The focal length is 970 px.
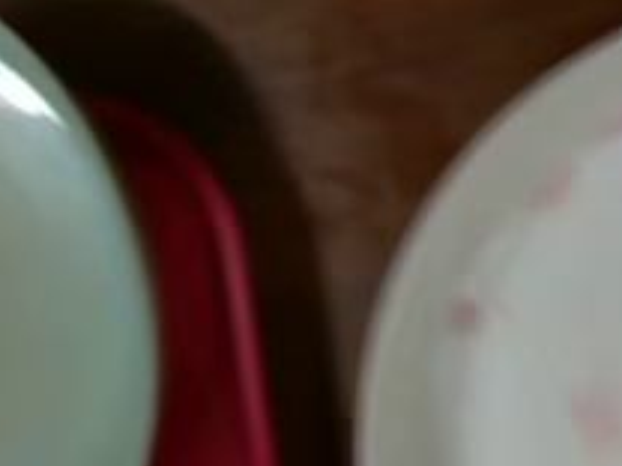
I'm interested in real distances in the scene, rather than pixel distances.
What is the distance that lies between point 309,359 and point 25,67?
95mm

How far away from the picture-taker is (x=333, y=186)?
23.3cm

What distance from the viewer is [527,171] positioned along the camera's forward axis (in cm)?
19.7

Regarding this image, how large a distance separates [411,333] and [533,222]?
0.035m

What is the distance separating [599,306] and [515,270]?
0.75 inches

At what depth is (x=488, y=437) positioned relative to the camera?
0.211 meters

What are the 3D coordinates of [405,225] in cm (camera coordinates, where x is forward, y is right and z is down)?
(22.6, 2.2, -0.2)

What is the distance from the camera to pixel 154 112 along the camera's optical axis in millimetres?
251

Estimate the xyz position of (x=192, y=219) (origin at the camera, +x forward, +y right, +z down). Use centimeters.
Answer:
(23.9, -2.8, -0.4)

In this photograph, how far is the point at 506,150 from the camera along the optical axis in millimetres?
193

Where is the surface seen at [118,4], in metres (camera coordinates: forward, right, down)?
(0.255, -0.050, -0.060)

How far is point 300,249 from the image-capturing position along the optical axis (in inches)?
9.32

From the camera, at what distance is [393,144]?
0.227m

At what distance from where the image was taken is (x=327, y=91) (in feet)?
0.766

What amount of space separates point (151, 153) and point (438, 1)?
3.08 inches

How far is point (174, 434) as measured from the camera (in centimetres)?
24.8

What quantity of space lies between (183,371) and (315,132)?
6.8 cm

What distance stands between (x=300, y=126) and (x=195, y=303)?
5.1 cm
